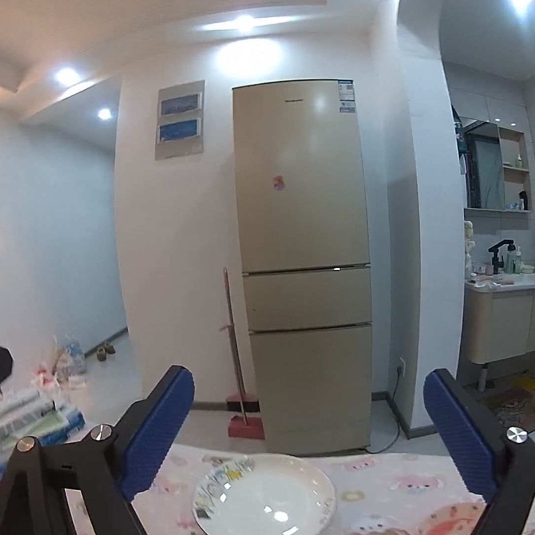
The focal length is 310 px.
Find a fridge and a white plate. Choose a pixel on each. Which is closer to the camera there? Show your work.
Fridge: at (300, 185), depth ≈ 115.7 cm
White plate: at (264, 503), depth ≈ 36.3 cm
Depths: 36.3 < 115.7
Answer: white plate
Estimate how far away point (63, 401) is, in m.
0.511
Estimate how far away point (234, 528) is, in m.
0.307
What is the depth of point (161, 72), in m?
1.480
